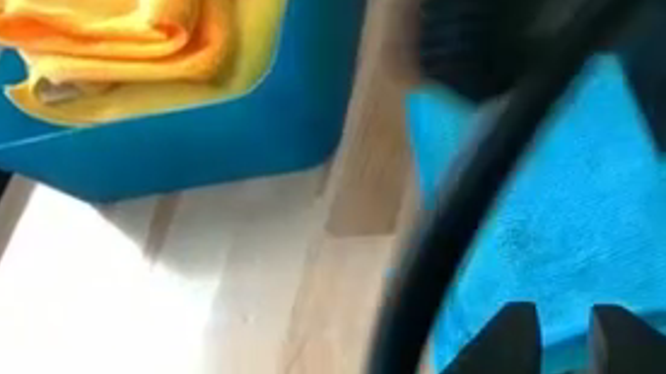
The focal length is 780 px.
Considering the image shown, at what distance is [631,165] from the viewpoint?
29.5 cm

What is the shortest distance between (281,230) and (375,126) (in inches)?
2.63

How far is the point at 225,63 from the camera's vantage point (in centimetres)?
38.3

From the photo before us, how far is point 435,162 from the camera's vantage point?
1.142 ft

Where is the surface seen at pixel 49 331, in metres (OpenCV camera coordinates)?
(-0.139, 0.073, 0.429)

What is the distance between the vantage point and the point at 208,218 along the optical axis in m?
0.412

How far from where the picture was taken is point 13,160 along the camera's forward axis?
1.383ft

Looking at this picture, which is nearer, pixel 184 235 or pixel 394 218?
pixel 394 218

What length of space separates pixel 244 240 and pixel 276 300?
4.3 cm

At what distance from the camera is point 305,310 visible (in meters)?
0.351

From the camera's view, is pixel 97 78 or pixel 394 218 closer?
pixel 394 218

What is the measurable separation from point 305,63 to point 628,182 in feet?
0.512

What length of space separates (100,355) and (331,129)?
155 millimetres

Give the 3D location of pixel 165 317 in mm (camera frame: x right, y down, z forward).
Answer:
(-77, 62, 392)

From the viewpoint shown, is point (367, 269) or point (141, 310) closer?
point (367, 269)

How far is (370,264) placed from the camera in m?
0.345

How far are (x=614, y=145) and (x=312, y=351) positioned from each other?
153 mm

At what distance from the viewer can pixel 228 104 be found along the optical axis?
1.157 feet

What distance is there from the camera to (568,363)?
0.271 metres

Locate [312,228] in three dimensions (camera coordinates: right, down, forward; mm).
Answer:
(-8, 19, 373)
